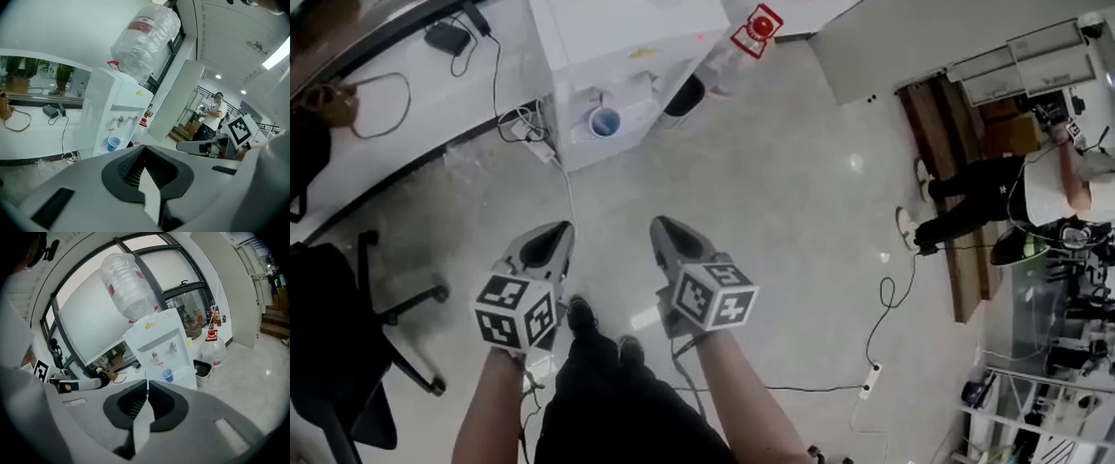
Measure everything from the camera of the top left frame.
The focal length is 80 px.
1. what is distance of the spot at <132, 53> to the camera
a: 0.06 meters
b: 0.26 meters
c: 0.12 meters
b
2. What is the distance between the spot at <149, 116> and the spot at <111, 43>, measured point to point?
a: 0.59 meters
b: 1.30 meters
c: 0.27 meters
b
3. Find the real distance, not the image one, between the spot at <132, 53> and the spot at <177, 63>.
a: 1.62 meters
b: 0.75 meters
c: 7.63 meters
d: 3.52 meters
a
4. Is the spot at <111, 43> more distant from the camera than 1 meter?
a: No
b: Yes
a
